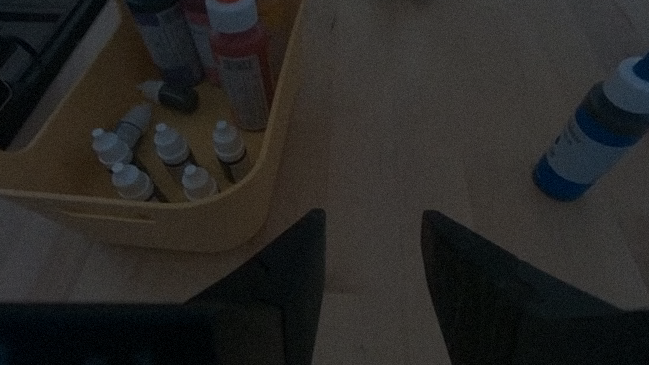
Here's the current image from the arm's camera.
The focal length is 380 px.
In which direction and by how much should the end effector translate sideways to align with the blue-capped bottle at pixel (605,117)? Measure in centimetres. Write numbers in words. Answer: twelve centimetres to the right
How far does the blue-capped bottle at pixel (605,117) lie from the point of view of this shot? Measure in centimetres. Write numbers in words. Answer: nineteen centimetres
